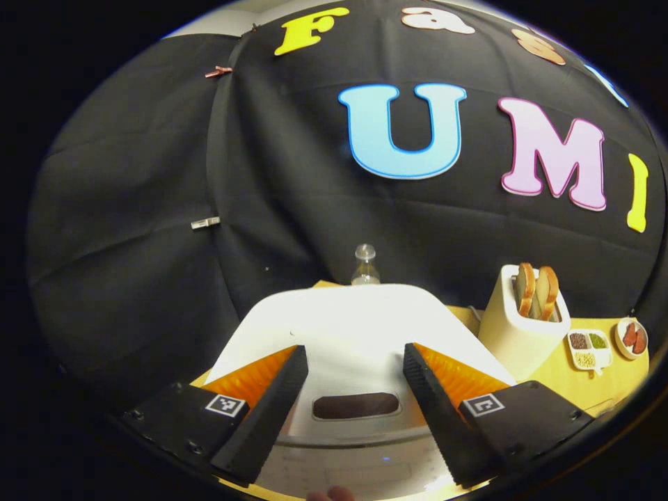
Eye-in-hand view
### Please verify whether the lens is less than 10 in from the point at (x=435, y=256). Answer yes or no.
No

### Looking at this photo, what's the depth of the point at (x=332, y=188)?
Close to 57.9 cm.

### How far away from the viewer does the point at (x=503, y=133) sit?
33.3 cm or so.

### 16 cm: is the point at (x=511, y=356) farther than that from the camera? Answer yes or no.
Yes

